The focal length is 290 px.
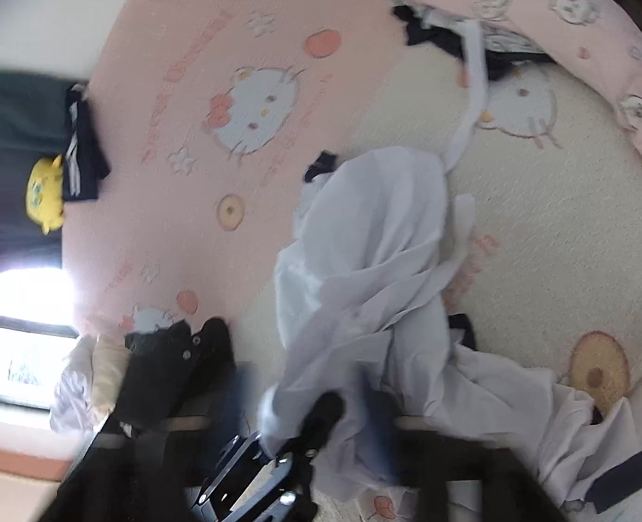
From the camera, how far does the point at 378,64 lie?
29.2 cm

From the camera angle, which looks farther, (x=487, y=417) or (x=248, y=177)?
(x=248, y=177)

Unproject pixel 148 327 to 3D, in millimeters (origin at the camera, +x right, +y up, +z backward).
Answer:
(-449, -164, -635)

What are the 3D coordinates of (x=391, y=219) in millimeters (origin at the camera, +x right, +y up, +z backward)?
(51, 30, -204)

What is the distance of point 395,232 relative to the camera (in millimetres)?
199

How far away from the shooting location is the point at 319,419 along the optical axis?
0.105 m

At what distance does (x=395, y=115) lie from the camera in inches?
10.19

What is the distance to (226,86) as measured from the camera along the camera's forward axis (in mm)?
418

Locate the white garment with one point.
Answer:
(374,250)

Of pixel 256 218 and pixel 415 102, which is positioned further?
pixel 256 218

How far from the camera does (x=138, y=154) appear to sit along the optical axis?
0.440m

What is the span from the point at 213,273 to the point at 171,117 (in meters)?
0.326

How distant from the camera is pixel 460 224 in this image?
20.6 centimetres

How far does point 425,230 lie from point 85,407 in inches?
19.33

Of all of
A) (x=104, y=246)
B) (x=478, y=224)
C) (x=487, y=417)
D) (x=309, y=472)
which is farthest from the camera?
(x=104, y=246)

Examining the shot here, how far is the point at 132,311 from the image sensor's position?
0.610m

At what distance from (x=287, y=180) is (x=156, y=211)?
0.978 feet

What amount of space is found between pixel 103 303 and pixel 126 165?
38.4cm
